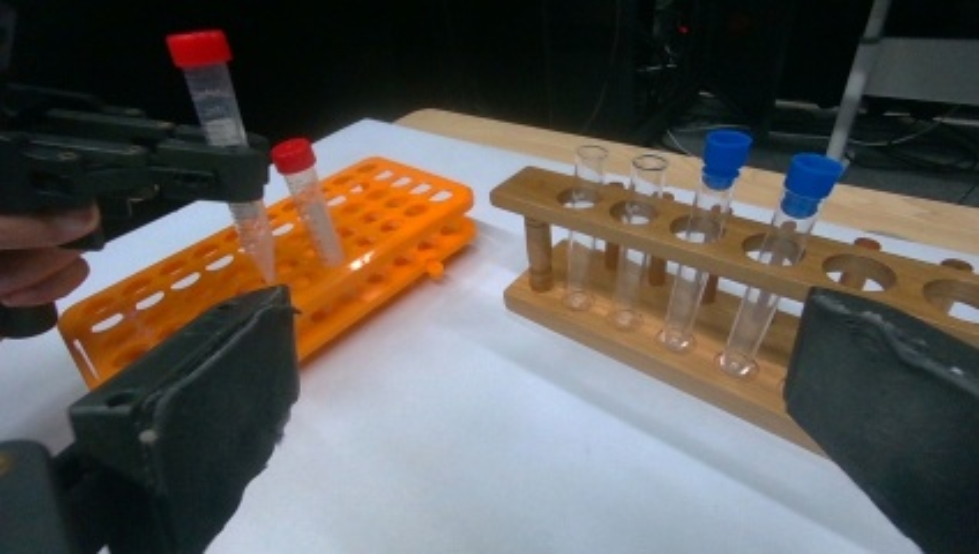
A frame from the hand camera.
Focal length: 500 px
### After rotating this photo by 360 degrees, is the blue cap at pixel x=728, y=144 to the left or right of the red cap at pixel x=199, y=49?
A) right B) left
A

### If the photo were flipped upside down, which of the red cap at pixel x=199, y=49 or the blue cap at pixel x=728, y=144 would end up nearer the top edge?
A) the red cap B) the blue cap
B

### If this photo were mirrored left to right, would the blue cap at pixel x=728, y=144 end up on the right half?
A) yes B) no
B

### Which side edge of the image, left or right, would the light wooden test tube rack at pixel x=922, y=287 reach if pushed sideways along the longest route out?
A) right B) left
B

